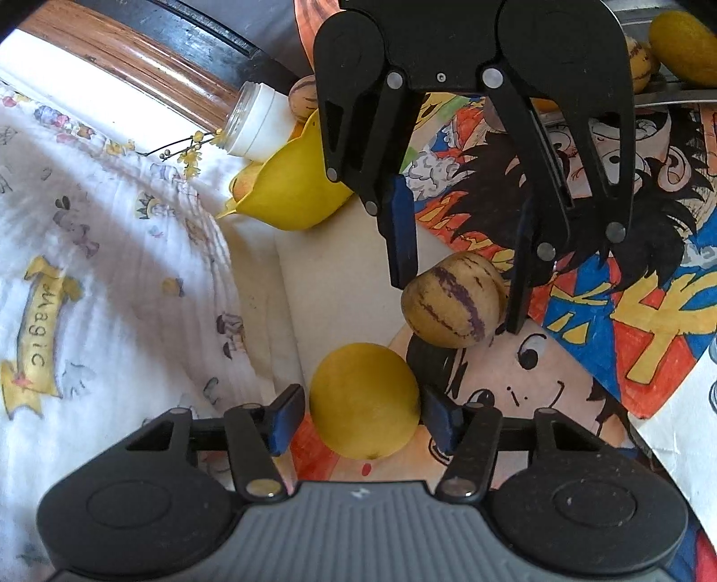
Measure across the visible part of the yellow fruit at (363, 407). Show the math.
Actual span ≈ 5.6 cm
Edges: (360, 343), (367, 460)
Span in pixels = √((367 - 360)² + (460 - 343)²) = 117 px
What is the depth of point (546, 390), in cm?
12.3
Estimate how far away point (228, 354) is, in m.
0.185
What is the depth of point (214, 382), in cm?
16.1
